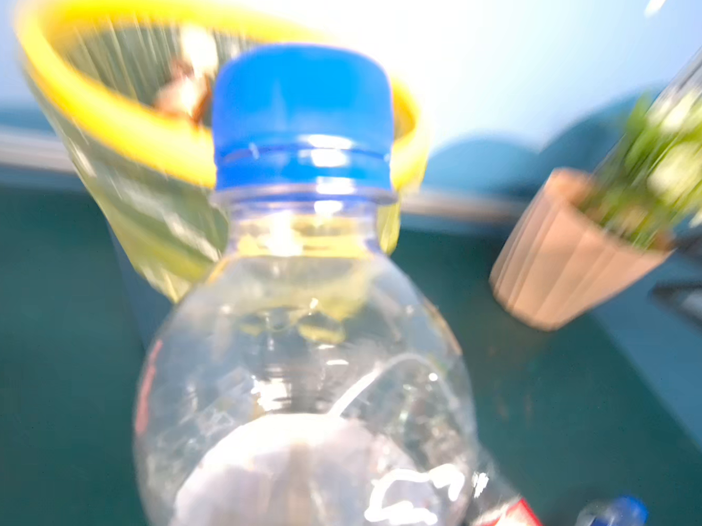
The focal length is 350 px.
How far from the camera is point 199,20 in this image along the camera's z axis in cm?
30.2

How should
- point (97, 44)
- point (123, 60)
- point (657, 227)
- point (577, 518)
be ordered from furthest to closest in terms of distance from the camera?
point (657, 227)
point (577, 518)
point (123, 60)
point (97, 44)

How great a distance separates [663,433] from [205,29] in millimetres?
776

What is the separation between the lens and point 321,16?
48.7 cm

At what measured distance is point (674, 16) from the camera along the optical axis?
0.614 meters

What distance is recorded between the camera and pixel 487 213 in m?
0.755

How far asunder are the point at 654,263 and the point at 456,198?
0.301 m

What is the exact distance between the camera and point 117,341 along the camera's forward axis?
1.160 feet

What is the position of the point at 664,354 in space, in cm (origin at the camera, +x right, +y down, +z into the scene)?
(54.4, 15.5, 69.8)

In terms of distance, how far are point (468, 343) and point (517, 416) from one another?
110 mm

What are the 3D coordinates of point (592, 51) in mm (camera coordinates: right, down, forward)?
(346, -286, 614)

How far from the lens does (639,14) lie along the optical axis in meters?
0.597

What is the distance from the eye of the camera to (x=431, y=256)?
0.674 m

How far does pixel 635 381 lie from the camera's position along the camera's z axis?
0.641 metres

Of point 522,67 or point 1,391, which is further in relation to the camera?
point 522,67

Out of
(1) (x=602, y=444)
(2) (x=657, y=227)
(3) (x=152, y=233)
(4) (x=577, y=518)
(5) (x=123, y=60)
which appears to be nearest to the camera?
(3) (x=152, y=233)

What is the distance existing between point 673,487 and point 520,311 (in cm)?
28.3

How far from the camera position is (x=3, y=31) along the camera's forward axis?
1.270 ft

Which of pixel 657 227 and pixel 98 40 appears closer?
pixel 98 40

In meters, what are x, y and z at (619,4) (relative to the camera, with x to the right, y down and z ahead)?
(0.354, -0.323, 0.580)

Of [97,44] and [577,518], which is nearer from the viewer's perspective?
[97,44]

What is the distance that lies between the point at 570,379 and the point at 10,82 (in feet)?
2.902

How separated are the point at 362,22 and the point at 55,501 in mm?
602
